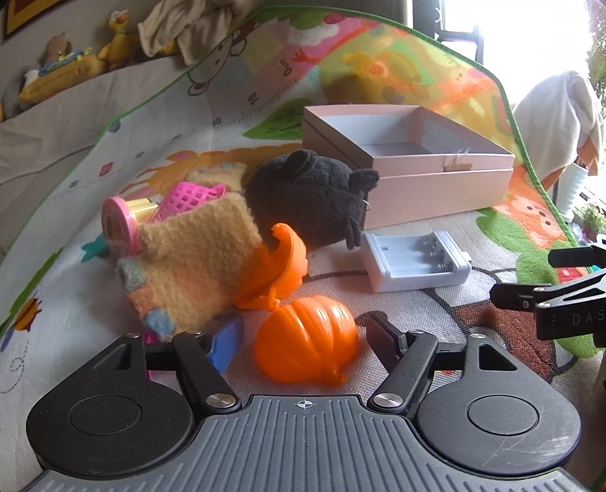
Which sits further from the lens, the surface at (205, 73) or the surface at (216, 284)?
Given the surface at (216, 284) and the surface at (205, 73), the farther one from the lens is the surface at (205, 73).
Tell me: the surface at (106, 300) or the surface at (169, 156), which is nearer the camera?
Comparing the surface at (106, 300) with the surface at (169, 156), the nearer to the camera is the surface at (106, 300).
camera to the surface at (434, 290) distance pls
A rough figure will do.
The surface at (434, 290) has a depth from the camera of 186 mm.
